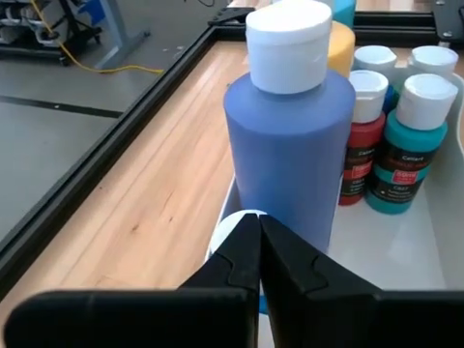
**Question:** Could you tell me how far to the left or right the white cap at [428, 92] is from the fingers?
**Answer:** Right 4 inches.

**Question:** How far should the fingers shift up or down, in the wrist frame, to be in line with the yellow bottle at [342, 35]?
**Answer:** Up 3 inches.

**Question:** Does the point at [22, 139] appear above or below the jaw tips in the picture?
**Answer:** Above.

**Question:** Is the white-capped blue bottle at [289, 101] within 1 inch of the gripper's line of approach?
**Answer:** No.

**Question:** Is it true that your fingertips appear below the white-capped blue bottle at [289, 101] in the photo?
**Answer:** Yes.

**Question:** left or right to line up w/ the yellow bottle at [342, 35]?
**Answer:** Right.

